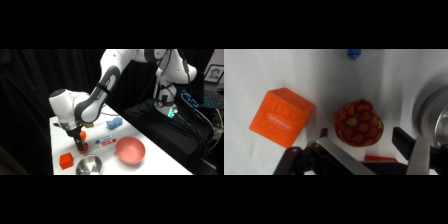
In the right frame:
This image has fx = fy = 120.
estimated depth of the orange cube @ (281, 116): 5.6 inches
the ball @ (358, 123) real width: 2.4 inches
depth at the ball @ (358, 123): 6.0 inches
